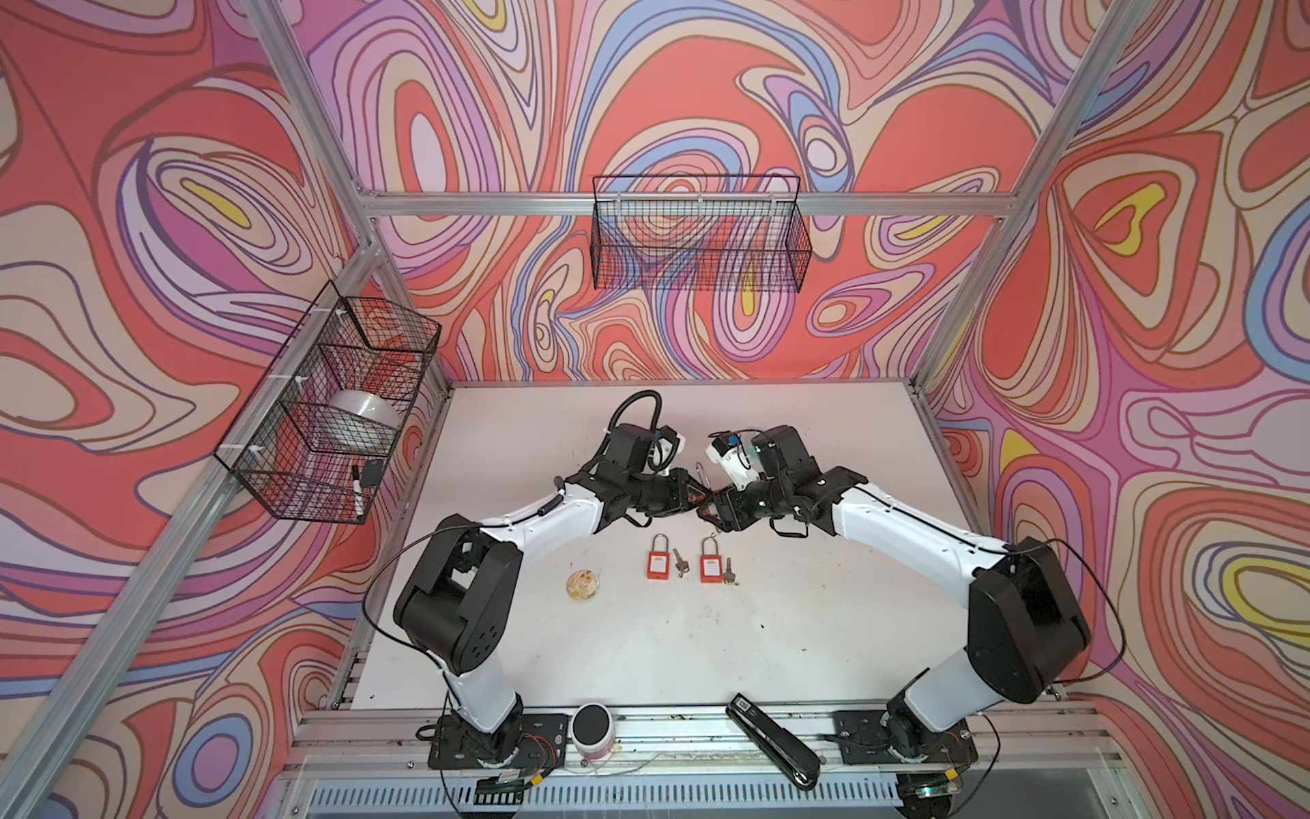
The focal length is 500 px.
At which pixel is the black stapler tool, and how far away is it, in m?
(800, 765), 0.675 m
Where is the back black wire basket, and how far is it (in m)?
(701, 233), 0.998 m
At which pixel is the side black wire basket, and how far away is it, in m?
(321, 435), 0.733 m
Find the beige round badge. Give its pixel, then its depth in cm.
(581, 584), 89.9 cm
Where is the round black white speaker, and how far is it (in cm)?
(592, 725), 71.3 cm
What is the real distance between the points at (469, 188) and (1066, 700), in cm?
136.6
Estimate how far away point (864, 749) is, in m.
0.735
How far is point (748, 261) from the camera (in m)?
1.051
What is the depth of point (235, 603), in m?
0.657
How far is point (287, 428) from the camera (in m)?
0.706
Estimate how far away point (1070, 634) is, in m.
0.464
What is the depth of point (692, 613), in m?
0.876
